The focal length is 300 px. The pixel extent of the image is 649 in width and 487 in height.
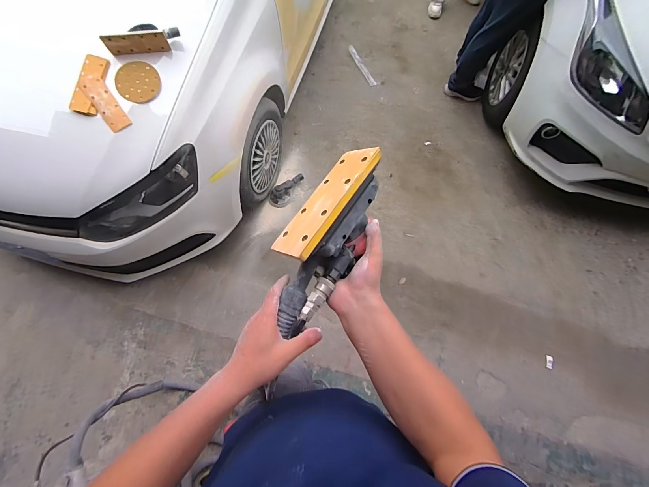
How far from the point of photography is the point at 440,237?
5.945 feet

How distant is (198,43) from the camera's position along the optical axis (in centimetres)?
114.5

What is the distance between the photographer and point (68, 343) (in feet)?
4.840

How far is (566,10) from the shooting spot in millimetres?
1458

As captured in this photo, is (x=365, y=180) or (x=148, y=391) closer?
(x=365, y=180)

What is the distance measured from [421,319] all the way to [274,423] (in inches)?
55.23

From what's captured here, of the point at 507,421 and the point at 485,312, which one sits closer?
the point at 507,421

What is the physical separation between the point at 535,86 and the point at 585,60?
0.254 meters

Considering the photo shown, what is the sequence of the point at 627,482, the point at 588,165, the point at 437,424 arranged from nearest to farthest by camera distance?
the point at 437,424 < the point at 627,482 < the point at 588,165

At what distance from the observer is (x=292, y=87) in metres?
1.829

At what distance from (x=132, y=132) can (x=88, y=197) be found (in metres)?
0.307

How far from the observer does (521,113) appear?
1725 millimetres

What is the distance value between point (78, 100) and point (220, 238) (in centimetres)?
79.6

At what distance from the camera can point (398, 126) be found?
2.196 metres

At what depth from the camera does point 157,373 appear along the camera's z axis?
4.717 feet

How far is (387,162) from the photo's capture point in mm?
2065

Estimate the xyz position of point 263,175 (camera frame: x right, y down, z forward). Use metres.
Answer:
(-0.351, -0.392, 1.722)

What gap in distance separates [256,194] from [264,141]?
296mm

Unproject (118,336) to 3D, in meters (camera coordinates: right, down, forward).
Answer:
(-1.042, 0.468, 1.505)

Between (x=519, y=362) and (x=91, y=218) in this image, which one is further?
(x=519, y=362)

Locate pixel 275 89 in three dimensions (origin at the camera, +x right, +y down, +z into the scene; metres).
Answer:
(-0.257, -0.819, 1.579)

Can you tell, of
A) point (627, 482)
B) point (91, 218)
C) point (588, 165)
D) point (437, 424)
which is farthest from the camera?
point (588, 165)

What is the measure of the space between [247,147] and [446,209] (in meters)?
1.269
